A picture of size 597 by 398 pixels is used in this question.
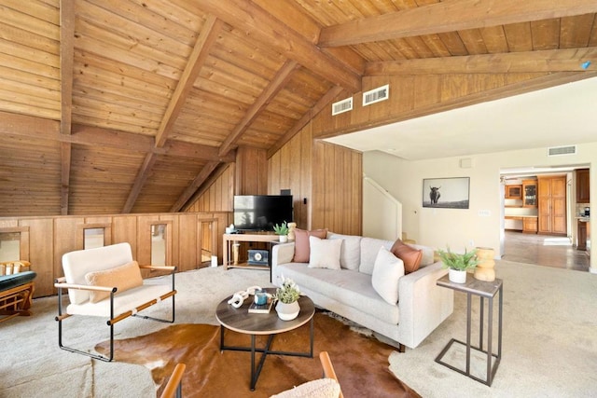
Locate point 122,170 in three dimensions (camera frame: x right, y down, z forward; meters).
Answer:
(-3.45, -0.57, 5.00)

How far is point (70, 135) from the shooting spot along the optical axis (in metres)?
3.63

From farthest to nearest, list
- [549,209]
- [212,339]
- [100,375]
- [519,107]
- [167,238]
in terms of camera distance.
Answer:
[549,209]
[167,238]
[519,107]
[212,339]
[100,375]

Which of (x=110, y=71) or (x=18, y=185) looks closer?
(x=110, y=71)

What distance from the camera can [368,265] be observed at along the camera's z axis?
3.03 meters

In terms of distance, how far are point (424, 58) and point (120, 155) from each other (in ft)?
16.7

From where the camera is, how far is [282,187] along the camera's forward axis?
5.43 meters

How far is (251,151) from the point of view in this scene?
554cm

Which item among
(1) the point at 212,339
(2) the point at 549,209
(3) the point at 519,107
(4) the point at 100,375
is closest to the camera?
(4) the point at 100,375

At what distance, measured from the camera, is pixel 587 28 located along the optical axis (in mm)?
2066

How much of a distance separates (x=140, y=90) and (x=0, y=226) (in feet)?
7.74

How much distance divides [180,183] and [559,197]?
39.5 feet

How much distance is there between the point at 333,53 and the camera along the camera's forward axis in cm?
324

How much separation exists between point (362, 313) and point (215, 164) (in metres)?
4.47

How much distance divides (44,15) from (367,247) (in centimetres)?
410

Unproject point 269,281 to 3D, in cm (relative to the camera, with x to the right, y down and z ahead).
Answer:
(-47, 132, 405)

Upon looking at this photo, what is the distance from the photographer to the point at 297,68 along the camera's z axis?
3.59m

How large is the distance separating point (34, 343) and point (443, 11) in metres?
4.64

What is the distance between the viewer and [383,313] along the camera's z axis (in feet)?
7.29

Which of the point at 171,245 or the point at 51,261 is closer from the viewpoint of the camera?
the point at 51,261

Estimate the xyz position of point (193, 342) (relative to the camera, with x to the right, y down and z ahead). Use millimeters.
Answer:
(-957, 1311, 2322)

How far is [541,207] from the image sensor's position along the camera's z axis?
9.10 m
